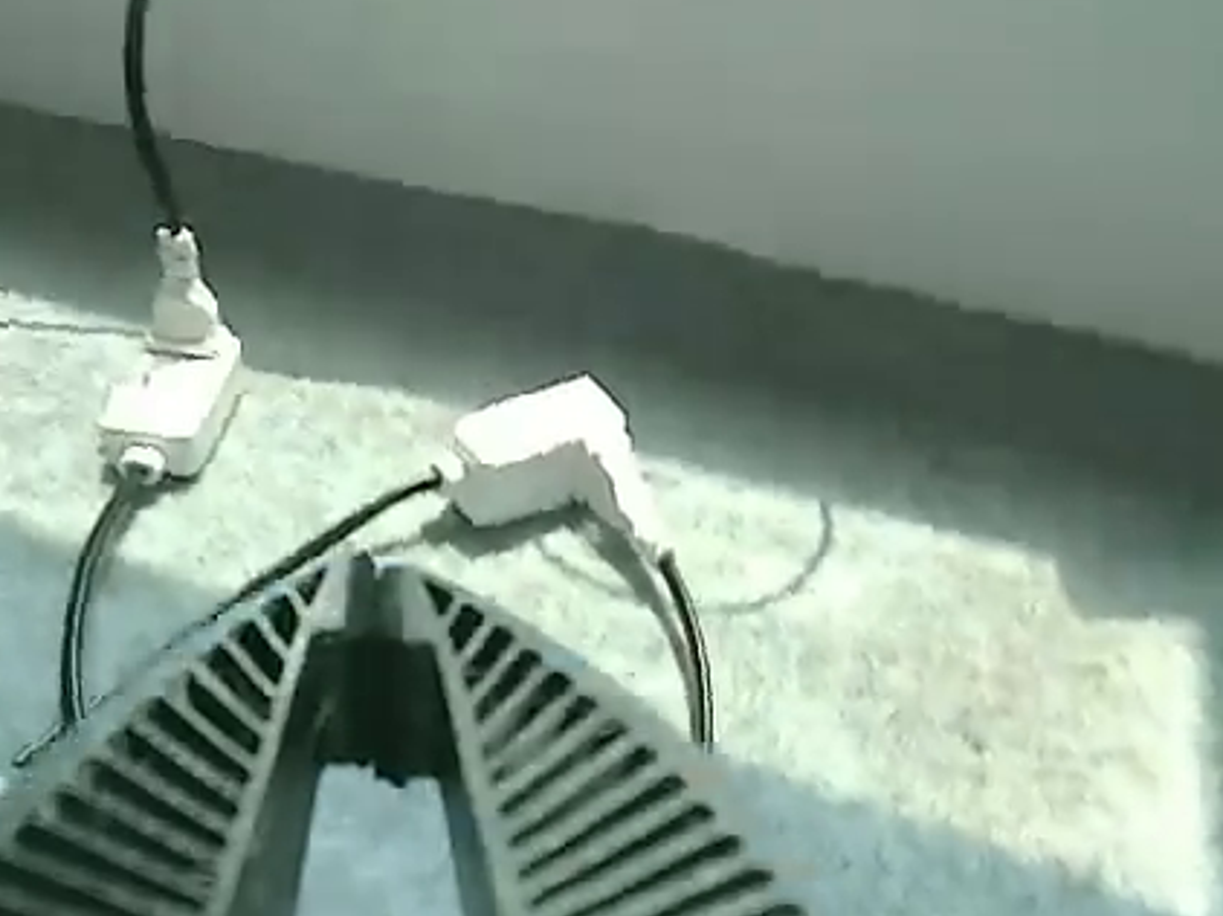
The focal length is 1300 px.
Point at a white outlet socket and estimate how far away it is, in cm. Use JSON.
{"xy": [543, 450], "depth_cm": 35.6}
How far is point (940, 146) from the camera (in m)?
0.434
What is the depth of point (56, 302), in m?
0.439
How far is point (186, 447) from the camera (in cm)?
37.0
